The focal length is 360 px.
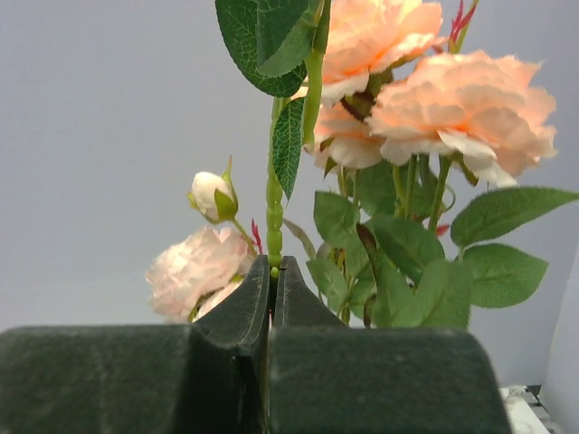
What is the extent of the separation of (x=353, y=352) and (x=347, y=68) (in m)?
0.178

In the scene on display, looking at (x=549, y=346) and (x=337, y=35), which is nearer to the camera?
(x=337, y=35)

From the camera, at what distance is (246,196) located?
19.55 inches

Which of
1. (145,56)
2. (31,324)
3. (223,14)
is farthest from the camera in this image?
(31,324)

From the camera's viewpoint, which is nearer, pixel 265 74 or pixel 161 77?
pixel 265 74

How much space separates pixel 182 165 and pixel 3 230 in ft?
0.928

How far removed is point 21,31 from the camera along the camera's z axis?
41.9 cm

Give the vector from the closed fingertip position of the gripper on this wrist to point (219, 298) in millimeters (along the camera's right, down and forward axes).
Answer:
(-36, 27, 57)

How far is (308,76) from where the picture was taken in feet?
0.335

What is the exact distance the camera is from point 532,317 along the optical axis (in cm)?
57.9

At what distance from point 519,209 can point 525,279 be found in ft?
0.129

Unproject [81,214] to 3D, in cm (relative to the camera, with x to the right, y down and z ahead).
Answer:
(-29.8, -0.6, 50.0)

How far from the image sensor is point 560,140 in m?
0.477

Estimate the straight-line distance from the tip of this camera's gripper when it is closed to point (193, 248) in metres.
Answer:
0.088

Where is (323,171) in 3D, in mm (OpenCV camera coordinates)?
(43, -65, 486)

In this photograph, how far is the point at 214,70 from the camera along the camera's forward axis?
0.439m

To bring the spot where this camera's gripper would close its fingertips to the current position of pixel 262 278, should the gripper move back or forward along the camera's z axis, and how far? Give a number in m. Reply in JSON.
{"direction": "back", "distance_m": 0.032}

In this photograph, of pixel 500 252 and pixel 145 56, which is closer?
pixel 500 252

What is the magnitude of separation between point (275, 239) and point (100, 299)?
528mm

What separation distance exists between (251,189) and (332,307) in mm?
290

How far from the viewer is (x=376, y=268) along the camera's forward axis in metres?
0.188

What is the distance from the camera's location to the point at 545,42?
0.436 meters

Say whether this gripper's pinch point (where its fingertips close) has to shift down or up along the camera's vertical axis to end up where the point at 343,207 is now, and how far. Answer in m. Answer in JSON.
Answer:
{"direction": "up", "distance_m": 0.027}

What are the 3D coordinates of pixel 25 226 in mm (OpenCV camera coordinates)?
(-382, 11, 504)

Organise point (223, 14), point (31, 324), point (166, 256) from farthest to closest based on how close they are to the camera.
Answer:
point (31, 324) → point (166, 256) → point (223, 14)

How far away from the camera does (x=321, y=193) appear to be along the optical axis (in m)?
0.226

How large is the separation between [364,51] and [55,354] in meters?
0.184
